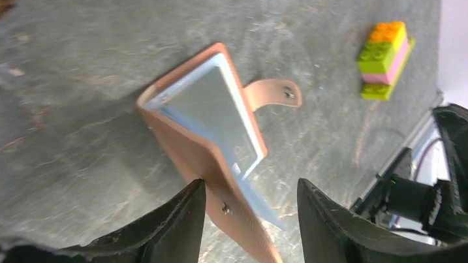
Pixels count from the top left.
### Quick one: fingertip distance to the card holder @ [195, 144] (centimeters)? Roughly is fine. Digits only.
4

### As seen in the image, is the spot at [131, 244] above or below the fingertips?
below

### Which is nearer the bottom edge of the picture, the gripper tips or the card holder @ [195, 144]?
the gripper tips

